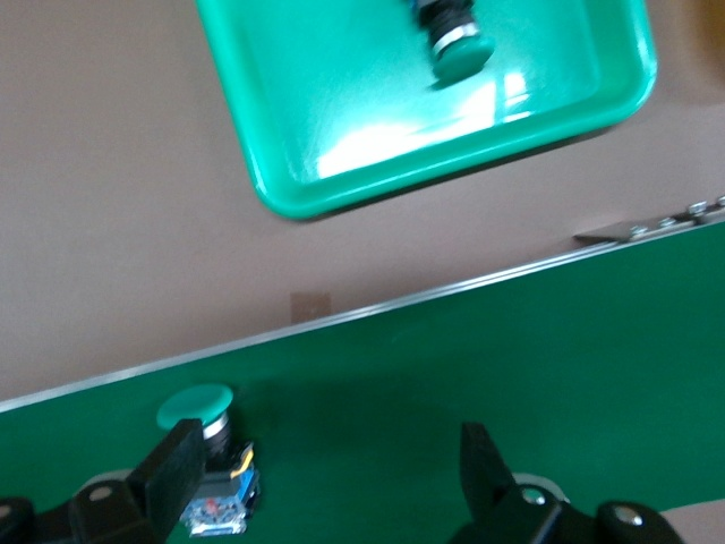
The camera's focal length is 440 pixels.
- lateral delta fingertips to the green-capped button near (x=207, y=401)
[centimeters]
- Left: 7.3 cm
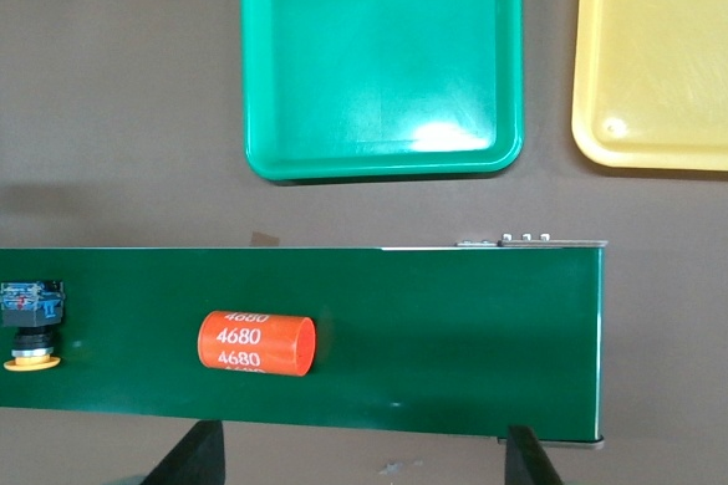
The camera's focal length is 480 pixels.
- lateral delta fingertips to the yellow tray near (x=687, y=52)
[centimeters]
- Right: 25.6 cm
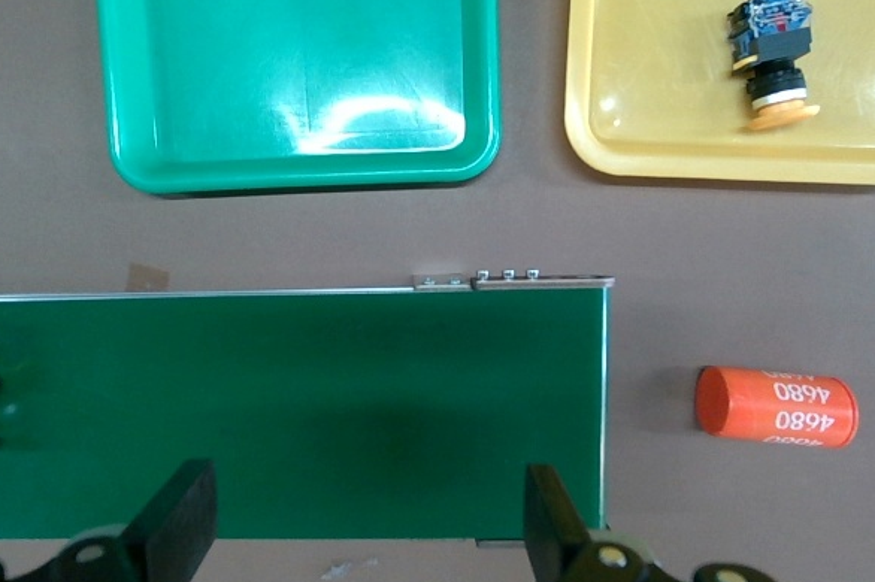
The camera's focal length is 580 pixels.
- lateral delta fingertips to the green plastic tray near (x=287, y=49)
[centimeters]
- Left: 7.1 cm
